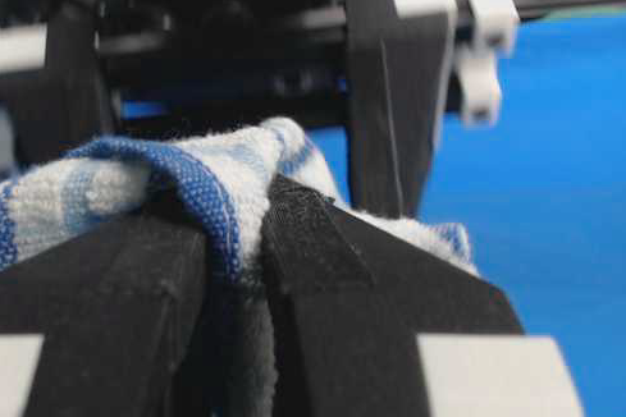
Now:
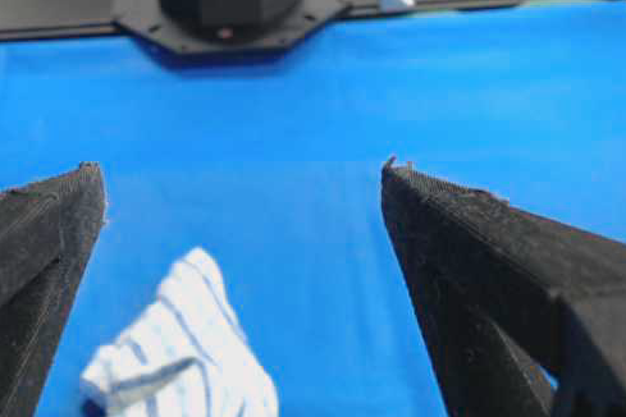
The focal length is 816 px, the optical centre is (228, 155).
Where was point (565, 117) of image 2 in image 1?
[601, 149]
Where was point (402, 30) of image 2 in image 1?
hidden
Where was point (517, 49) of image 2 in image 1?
[545, 68]
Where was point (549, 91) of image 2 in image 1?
[582, 118]
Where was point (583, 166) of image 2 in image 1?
[623, 209]
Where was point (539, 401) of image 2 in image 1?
on the gripper
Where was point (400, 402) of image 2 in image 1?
out of view
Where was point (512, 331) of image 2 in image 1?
on the gripper
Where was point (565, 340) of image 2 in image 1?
on the gripper
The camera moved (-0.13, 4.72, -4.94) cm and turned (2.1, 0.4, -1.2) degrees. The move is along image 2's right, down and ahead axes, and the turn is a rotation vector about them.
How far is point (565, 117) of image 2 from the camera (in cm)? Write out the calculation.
In image 1: (601, 149)
Lens distortion: small
Without the rotation = (601, 149) rotated by (-2.1, -0.4, 1.2) degrees = (594, 187)
Disparity in y = 187 - 117 = 70 px
Pixels from centre = 187 - 155 = 32 px
Depth = (focal length * move down - pixels from centre * move ahead) / disparity = (816 * 4.72 - 32 * (-4.94)) / 70 = (3851.52 - (-158.08)) / 70 = 4009.6 / 70 = 57.3 cm
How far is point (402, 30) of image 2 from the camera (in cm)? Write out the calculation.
In image 1: hidden, so can't triangulate
Depth ~ 66.5 cm
